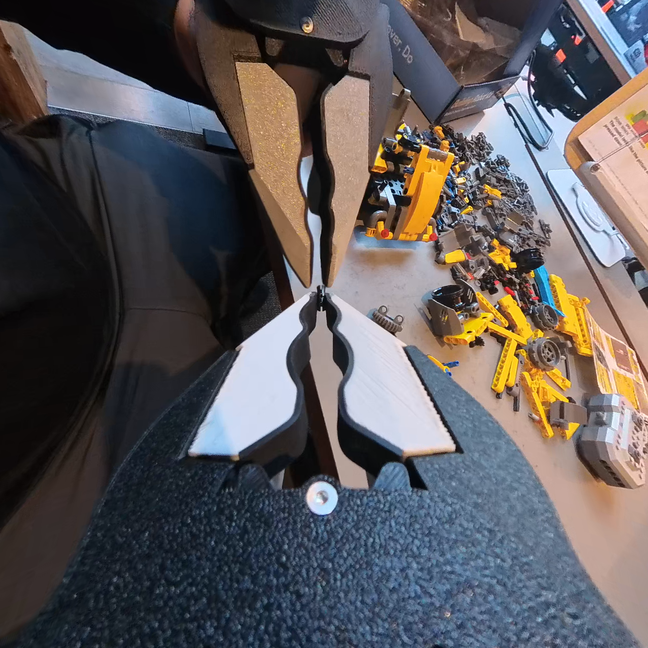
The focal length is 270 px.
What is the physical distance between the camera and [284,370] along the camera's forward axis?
8.6cm

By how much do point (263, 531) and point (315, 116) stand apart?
16.3 cm

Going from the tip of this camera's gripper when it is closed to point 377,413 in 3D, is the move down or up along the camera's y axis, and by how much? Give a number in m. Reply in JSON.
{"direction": "down", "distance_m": 0.038}

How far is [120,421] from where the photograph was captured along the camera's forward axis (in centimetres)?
21.8

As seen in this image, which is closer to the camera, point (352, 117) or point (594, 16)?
point (352, 117)

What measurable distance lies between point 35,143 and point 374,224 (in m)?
0.34

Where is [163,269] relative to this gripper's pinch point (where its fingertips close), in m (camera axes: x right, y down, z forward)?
(-0.164, -0.042, 0.125)

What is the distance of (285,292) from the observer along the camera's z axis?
0.23m

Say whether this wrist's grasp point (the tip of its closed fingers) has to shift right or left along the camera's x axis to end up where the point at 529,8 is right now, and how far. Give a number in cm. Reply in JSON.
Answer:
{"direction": "right", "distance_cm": 26.8}

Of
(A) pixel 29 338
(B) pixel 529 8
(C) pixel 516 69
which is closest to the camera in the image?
(A) pixel 29 338

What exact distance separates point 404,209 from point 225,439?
9.73 inches

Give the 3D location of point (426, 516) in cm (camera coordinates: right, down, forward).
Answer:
(1.9, 3.5, 4.9)

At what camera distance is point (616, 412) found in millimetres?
317

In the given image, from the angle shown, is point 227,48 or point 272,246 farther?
point 272,246

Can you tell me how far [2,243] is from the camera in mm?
143

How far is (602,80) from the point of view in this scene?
4.807 feet

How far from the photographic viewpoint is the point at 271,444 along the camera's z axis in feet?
0.22

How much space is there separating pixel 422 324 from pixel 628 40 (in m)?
2.83

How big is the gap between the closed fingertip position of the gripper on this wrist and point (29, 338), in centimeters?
17.3

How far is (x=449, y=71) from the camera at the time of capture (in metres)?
0.36

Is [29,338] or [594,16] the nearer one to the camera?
[29,338]

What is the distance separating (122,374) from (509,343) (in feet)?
1.28

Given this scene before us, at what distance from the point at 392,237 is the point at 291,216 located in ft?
0.51

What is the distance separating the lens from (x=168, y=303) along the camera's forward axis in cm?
27.2

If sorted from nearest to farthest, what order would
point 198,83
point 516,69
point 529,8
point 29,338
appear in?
point 29,338
point 198,83
point 529,8
point 516,69

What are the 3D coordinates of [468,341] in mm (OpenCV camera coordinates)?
(133, 16, 250)

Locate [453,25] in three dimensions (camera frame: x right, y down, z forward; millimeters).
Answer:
(168, -388, 353)
